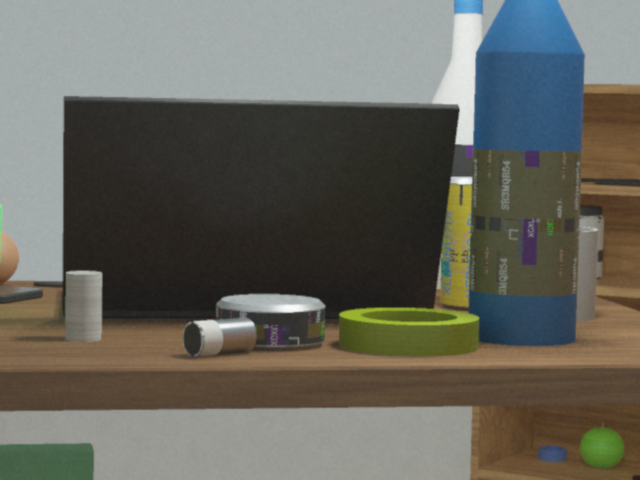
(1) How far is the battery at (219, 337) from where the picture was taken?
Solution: 1.30 m
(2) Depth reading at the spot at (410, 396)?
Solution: 1.28 m
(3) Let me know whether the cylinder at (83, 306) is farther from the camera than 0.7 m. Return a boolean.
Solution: true
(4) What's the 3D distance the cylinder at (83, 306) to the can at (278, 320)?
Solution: 0.16 m
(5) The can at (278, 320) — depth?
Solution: 1.33 m
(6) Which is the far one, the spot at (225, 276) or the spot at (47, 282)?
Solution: the spot at (47, 282)
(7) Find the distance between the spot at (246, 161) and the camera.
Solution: 1.46 m
